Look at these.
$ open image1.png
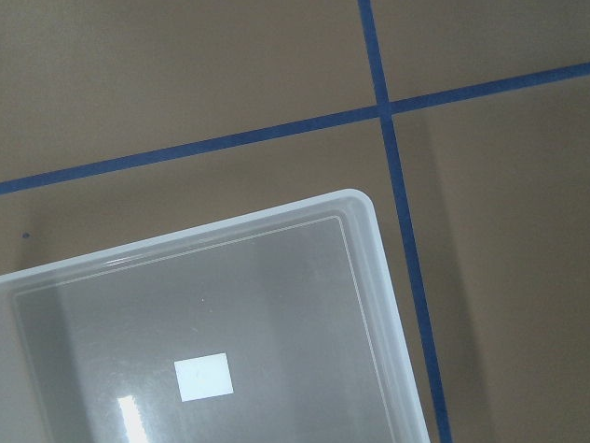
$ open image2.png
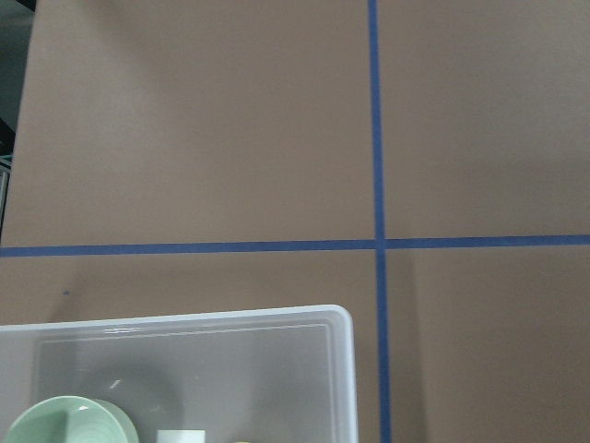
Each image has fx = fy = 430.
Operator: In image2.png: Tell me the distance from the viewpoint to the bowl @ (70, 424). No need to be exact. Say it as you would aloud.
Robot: three hundred seventy-five millimetres
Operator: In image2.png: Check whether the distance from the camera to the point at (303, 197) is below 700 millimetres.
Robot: yes
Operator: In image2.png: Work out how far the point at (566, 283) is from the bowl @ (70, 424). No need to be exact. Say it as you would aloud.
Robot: four hundred sixty-three millimetres
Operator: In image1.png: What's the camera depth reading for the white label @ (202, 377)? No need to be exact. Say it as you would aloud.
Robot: three hundred seventy-one millimetres
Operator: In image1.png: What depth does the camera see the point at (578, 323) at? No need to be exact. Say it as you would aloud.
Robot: three hundred forty-seven millimetres
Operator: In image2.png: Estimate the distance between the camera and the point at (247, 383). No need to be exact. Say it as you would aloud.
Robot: three hundred eighty-four millimetres
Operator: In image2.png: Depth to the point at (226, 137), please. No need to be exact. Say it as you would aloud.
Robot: four hundred seven millimetres
